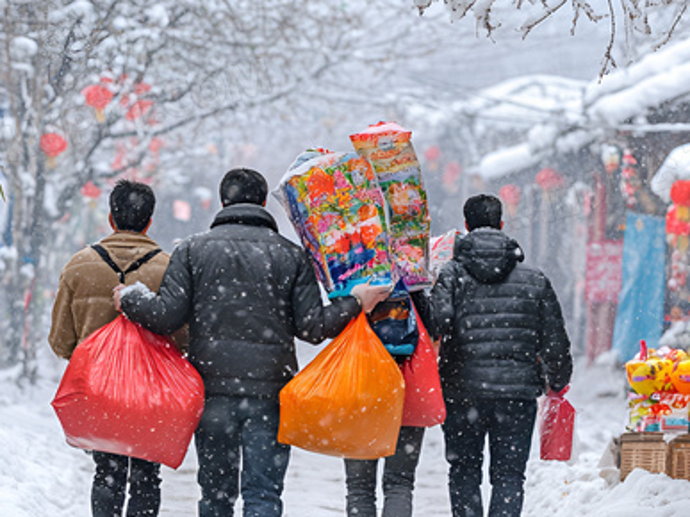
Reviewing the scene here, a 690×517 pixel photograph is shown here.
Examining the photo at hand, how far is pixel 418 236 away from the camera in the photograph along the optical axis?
14213 mm

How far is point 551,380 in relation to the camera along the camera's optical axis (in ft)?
50.4

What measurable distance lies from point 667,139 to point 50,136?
943cm

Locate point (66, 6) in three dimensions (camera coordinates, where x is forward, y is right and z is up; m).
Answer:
(38.25, -3.70, 3.36)

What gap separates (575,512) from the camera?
67.2 feet

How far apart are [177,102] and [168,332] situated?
34.4 m

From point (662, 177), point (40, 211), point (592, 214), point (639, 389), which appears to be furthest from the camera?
point (592, 214)

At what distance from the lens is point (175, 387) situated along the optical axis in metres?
13.3

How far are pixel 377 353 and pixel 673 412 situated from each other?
244 inches

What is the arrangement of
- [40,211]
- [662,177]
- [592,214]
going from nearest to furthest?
[662,177] < [40,211] < [592,214]

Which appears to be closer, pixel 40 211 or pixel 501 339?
pixel 501 339

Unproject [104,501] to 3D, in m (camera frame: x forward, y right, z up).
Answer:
(14.02, -1.18, -1.19)

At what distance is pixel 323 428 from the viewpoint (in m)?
13.3

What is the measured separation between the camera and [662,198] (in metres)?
37.5

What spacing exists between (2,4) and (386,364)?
1039 inches

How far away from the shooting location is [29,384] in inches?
1575

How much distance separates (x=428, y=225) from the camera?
14.6 metres

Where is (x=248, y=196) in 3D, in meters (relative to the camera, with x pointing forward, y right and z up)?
(14.01, -0.47, 0.30)

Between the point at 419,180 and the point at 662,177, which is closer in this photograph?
the point at 419,180

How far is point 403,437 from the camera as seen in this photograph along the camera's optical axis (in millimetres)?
14589

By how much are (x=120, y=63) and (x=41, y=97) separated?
15.6ft

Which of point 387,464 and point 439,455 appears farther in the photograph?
point 439,455

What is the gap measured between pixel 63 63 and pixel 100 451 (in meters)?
23.4
